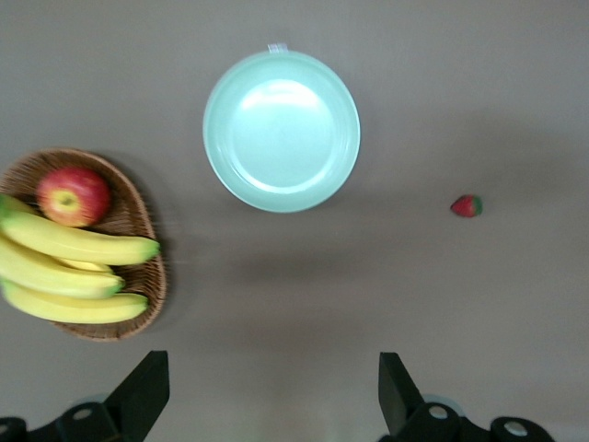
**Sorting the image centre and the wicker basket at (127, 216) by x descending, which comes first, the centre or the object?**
The centre.

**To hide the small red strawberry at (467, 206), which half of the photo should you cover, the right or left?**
Right.

